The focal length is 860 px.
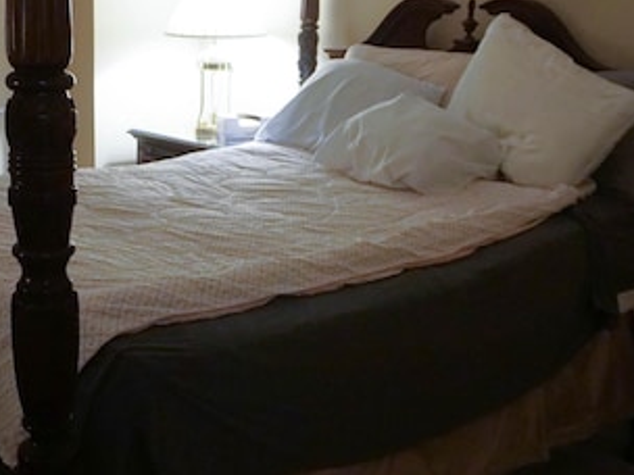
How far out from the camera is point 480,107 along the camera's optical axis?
267 centimetres

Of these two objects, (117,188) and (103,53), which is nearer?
(117,188)

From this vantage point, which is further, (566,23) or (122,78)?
(122,78)

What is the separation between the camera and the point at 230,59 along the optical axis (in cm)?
383

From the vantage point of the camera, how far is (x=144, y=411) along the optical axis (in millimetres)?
1355

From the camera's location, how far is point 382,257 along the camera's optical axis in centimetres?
188

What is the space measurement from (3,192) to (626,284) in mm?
1699

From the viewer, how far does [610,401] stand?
253cm

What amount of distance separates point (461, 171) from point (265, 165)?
2.06 ft

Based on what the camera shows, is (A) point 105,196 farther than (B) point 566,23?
No

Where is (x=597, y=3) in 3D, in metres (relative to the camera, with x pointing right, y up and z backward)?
(0.88, 0.74, -2.77)

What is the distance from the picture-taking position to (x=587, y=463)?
2757 mm

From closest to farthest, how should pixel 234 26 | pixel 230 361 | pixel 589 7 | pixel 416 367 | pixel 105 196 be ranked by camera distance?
1. pixel 230 361
2. pixel 416 367
3. pixel 105 196
4. pixel 589 7
5. pixel 234 26

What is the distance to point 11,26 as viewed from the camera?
3.48ft

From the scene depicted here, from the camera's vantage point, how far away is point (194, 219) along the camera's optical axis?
6.96 feet

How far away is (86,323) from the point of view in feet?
4.56

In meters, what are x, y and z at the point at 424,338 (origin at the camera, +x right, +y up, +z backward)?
(0.22, -0.21, -1.83)

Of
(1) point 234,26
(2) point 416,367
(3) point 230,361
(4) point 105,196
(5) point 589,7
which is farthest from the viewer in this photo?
(1) point 234,26

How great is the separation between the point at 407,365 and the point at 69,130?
93cm

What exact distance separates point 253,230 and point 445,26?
4.79ft

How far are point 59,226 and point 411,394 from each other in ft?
3.00

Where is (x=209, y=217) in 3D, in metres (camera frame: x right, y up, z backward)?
(-0.27, 0.05, -2.15)

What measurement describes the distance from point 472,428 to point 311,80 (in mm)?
1500
